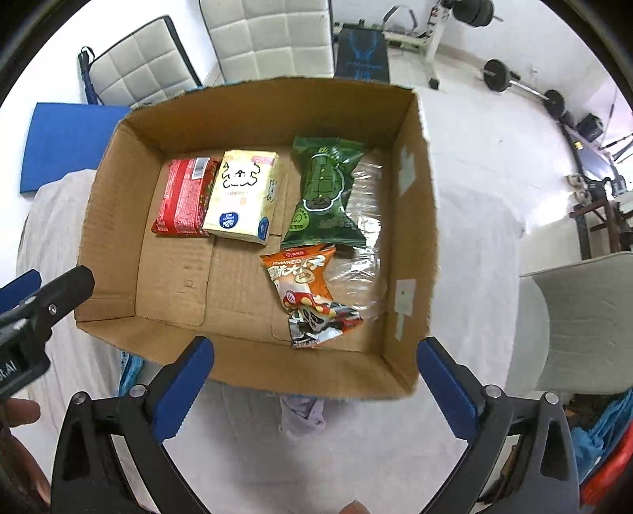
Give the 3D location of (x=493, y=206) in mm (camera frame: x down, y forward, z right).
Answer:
(-80, 252, 234)

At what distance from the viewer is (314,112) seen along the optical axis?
20.5cm

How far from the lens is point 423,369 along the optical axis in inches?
3.69

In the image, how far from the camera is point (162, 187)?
0.271 metres

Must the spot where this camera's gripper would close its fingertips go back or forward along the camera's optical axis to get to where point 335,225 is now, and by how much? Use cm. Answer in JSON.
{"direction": "forward", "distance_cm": 8.3}

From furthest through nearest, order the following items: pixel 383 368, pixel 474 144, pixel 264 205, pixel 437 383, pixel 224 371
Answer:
pixel 474 144 → pixel 264 205 → pixel 383 368 → pixel 224 371 → pixel 437 383

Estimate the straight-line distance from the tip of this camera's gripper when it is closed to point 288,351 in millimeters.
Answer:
106

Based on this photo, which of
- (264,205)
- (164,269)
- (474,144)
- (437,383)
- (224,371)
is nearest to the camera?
(437,383)

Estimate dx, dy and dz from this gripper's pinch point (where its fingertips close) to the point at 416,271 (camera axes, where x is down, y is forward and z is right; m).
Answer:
(-0.034, 0.040, 0.073)

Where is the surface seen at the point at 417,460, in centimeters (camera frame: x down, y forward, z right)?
(24.1, 21.4, 12.6)

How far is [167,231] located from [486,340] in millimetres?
400

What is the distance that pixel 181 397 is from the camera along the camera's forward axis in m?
0.069

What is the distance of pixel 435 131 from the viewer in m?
1.016

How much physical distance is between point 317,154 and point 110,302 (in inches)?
11.22

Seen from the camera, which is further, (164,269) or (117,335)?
(164,269)

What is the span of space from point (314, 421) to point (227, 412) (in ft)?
0.340

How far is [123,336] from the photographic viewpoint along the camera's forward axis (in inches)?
6.73

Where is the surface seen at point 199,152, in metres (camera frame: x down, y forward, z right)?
(-0.154, 0.273, -0.155)

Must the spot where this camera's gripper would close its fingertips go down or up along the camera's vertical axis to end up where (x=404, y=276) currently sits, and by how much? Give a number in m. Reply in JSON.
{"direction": "up", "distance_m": 0.029}

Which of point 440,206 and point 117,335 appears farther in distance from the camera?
point 440,206

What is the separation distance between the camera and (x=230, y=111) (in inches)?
8.02

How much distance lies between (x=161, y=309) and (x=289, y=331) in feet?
0.537

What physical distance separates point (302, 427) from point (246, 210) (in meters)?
0.232

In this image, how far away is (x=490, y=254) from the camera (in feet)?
0.804

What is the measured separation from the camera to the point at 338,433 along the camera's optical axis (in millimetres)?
227

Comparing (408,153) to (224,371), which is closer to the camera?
(224,371)

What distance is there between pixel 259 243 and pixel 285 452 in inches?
9.69
